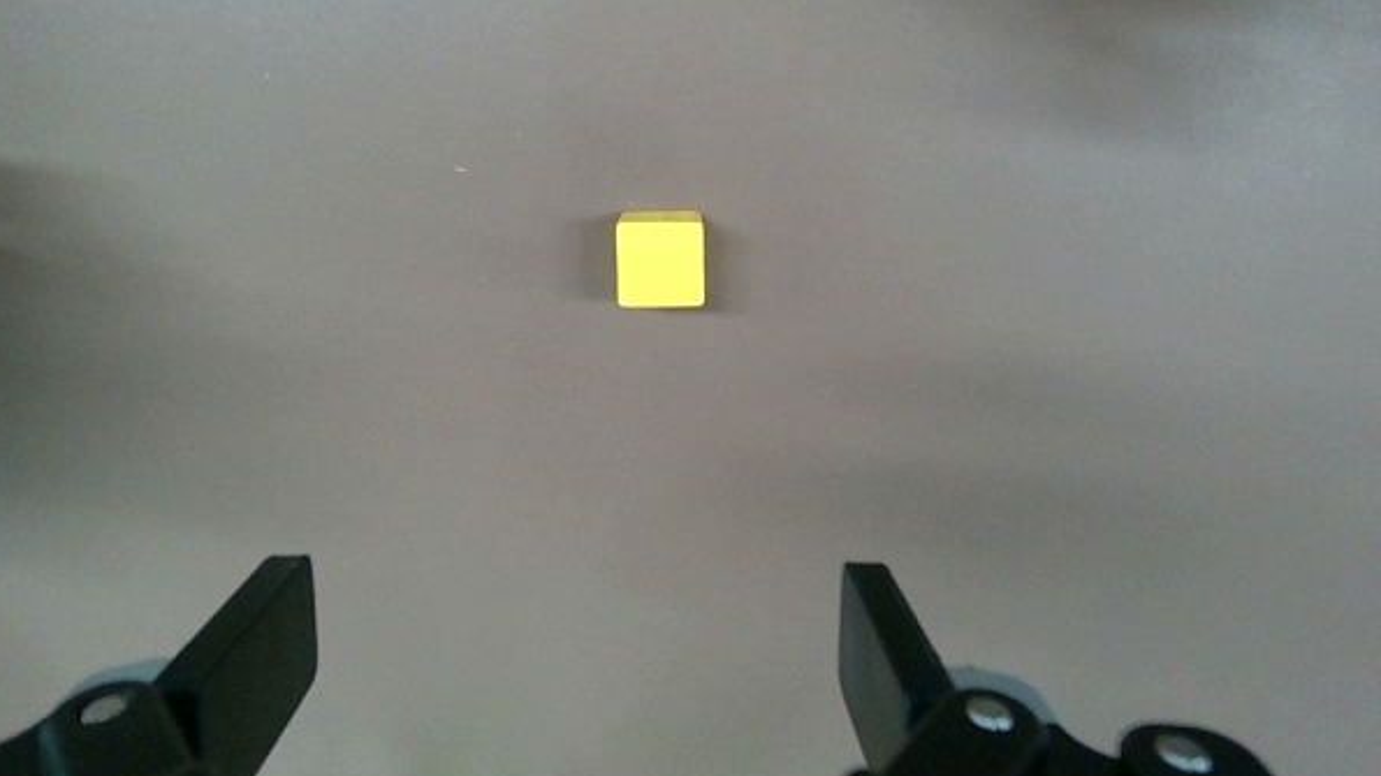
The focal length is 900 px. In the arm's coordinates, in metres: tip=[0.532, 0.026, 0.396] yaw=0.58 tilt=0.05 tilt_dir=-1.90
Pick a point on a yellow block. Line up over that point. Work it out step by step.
Yellow block: at (656, 244)
Spot straight below the gripper: (645, 271)
Error right in the picture ~ 0.006 m
Error up in the picture ~ 0.015 m
Picture right, in the arm's axes = (cos(yaw), sin(yaw)) = (cos(0.58), sin(0.58)) = (0.836, 0.548)
Picture up, in the arm's axes = (-sin(yaw), cos(yaw)) = (-0.548, 0.836)
Move = error right * picture right + error up * picture up = 0.006 * (0.836, 0.548) + 0.015 * (-0.548, 0.836) = (-0.003, 0.016) m
Goal = tip + move = (0.532, 0.026) + (-0.003, 0.016) = (0.529, 0.042) m
Length of the move = sqrt((-0.003)**2 + 0.016**2) = 0.016 m
Lined up to begin with (within 0.02 m)? 0.016 < 0.02, so yes
